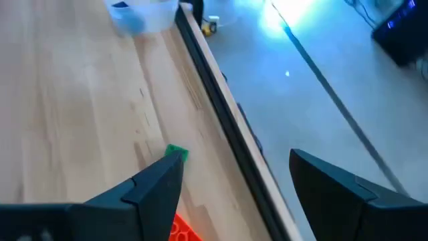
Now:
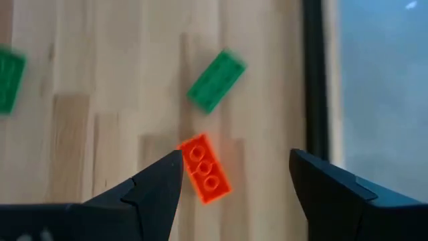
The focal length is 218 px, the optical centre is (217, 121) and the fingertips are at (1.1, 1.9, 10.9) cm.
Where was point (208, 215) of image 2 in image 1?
out of view
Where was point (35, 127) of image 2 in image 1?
out of view
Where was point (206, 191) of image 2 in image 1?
out of view
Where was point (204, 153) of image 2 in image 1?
[179, 226]
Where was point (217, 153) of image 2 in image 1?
[188, 222]
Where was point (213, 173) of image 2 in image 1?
[190, 238]
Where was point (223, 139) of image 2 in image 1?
[188, 208]
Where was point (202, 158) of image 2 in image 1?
[179, 230]
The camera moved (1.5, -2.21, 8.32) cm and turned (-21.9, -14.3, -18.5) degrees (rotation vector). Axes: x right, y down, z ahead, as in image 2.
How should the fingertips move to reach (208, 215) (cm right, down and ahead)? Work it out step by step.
Match in image 1: out of view, so can't triangulate
Estimated depth ~ 23.0 cm
Right of the camera = (x - centre x) * depth / focal length = (208 - 217) * 23.0 / 218 = -0.9 cm
Down from the camera = (y - centre y) * depth / focal length = (215 - 121) * 23.0 / 218 = 9.9 cm
Offset = (right, down, depth) - fingertips = (-0.9, 9.9, 23.0) - (1.1, 1.9, 10.9) = (-2.0, 8.0, 12.1) cm
Would the fingertips close on that exact spot? no
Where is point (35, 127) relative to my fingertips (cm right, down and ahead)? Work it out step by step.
Match in image 1: out of view, so can't triangulate
Estimated depth ~ 22.2 cm
Right of the camera ~ -18.8 cm
Down from the camera ~ 0.6 cm
Offset = (right, down, depth) - fingertips = (-18.8, 0.6, 22.2) - (1.1, 1.9, 10.9) = (-19.9, -1.3, 11.3) cm
Would the fingertips close on that exact spot? no
